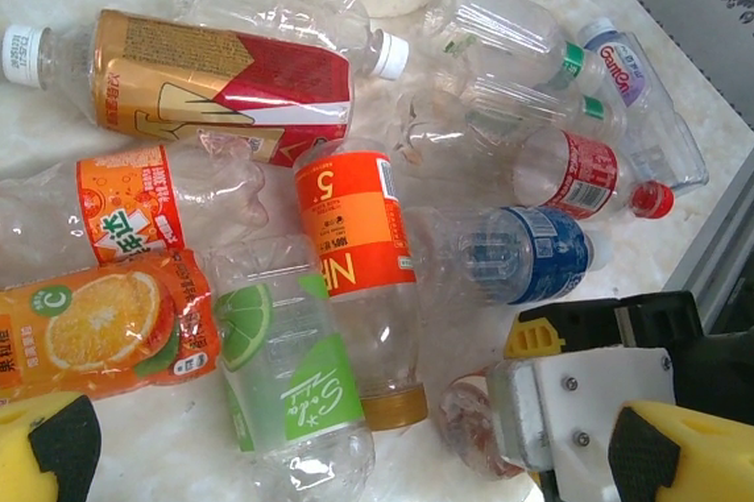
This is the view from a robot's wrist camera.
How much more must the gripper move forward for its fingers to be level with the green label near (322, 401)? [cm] 11
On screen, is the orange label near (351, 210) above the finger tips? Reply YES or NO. YES
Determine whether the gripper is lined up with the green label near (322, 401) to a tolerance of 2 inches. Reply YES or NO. NO
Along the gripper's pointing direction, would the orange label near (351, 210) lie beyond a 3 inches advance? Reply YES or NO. YES
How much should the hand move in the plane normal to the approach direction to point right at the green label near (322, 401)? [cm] left 1; down 10
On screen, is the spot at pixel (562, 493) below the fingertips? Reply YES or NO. YES
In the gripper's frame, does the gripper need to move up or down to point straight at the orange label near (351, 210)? down
